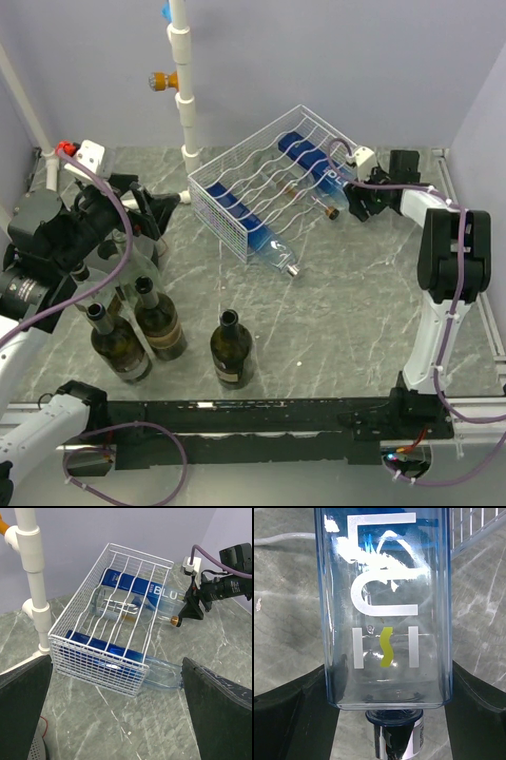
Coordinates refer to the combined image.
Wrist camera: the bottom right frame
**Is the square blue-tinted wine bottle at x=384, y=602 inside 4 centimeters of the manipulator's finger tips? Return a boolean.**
false

